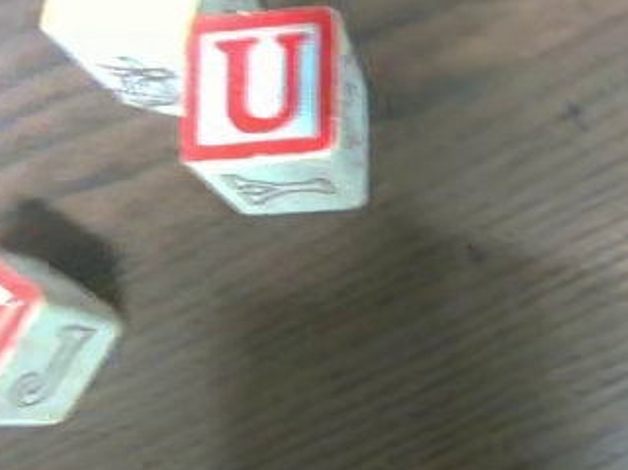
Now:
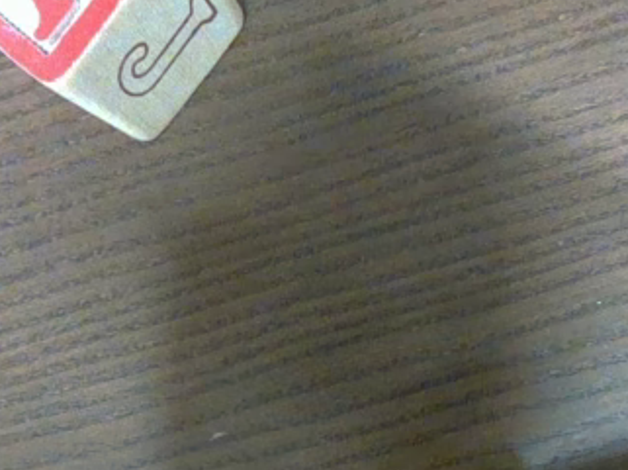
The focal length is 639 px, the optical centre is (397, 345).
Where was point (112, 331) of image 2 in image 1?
out of view
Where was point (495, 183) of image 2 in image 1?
[323, 421]
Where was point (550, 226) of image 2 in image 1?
[370, 449]
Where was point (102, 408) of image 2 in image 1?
out of view
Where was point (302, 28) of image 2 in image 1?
[166, 323]
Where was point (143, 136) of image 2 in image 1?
[53, 420]
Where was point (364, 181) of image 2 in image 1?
[222, 432]
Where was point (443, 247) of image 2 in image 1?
out of view
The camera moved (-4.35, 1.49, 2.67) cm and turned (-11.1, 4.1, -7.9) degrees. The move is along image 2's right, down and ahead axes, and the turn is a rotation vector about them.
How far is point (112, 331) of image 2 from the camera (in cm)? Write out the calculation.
Match in image 1: out of view, so can't triangulate
Estimated depth ≈ 11.5 cm
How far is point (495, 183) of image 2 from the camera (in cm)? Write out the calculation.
Match in image 1: (323, 421)
Lens distortion: small
With the camera's turn undone = (323, 421) rotated by (11.1, -4.1, 7.9) degrees = (275, 283)
Parallax in x = 275 - 495 = -220 px
Pixels from centre = 275 - 397 = -122 px
Depth = (focal length · move right - pixels from centre · move ahead) / parallax = (639 · (-4.35) - (-122) · 2.67) / (-220) = (-2779.65 - (-325.74)) / (-220) = -2453.91 / (-220) = 11.2 cm
